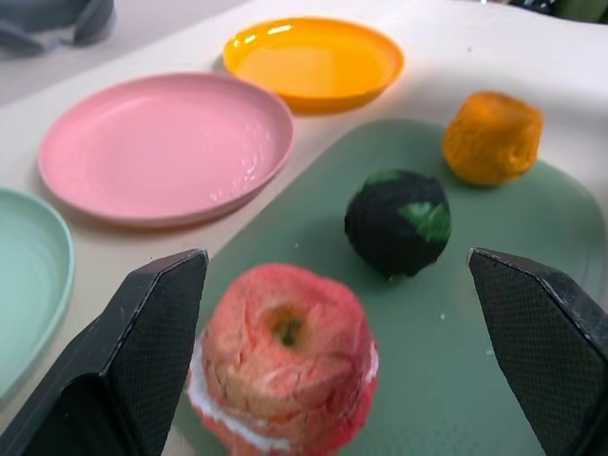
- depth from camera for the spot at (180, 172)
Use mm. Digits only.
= 293
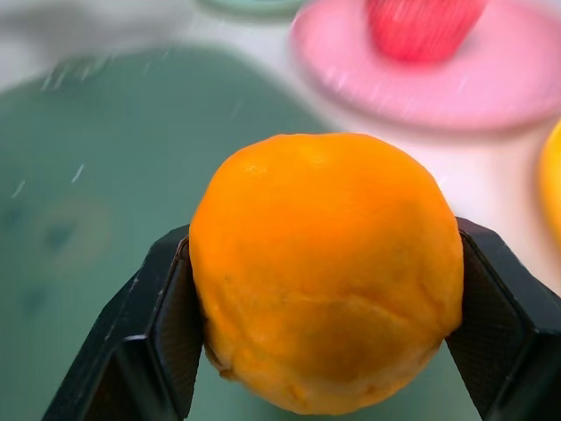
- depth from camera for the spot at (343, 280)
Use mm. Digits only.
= 61
